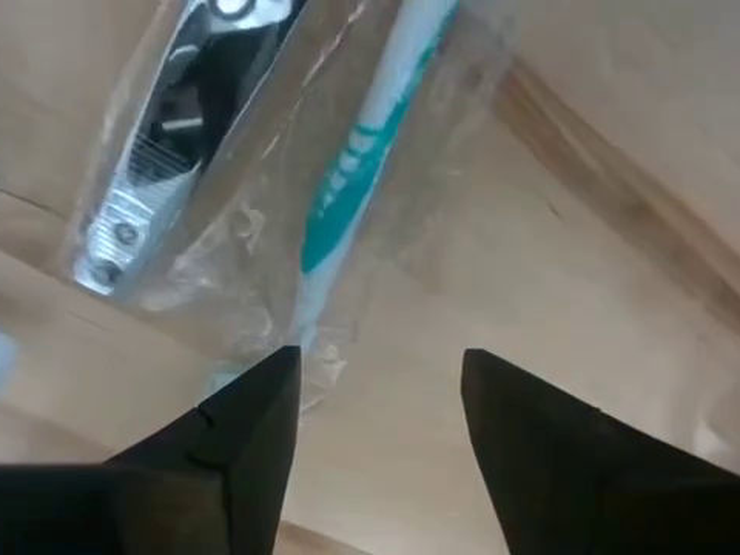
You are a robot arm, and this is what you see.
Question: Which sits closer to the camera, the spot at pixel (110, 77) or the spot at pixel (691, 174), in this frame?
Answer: In the comparison between the spot at pixel (110, 77) and the spot at pixel (691, 174), the closer to the camera is the spot at pixel (110, 77).

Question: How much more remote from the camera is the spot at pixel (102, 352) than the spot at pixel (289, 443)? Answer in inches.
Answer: In this image, the spot at pixel (102, 352) is behind the spot at pixel (289, 443) by roughly 1.1 in.

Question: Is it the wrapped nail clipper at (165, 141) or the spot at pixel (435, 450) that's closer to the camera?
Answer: Looking at the wrapped nail clipper at (165, 141) and the spot at pixel (435, 450), what sits nearer the lens is the wrapped nail clipper at (165, 141).

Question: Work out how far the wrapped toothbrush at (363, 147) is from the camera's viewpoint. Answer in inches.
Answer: In camera coordinates, the wrapped toothbrush at (363, 147) has a depth of 3.7 in.

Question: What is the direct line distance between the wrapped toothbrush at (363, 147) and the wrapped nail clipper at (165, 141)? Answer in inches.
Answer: distance from the wrapped toothbrush at (363, 147) to the wrapped nail clipper at (165, 141) is roughly 1.4 in

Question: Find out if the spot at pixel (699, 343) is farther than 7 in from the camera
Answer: No

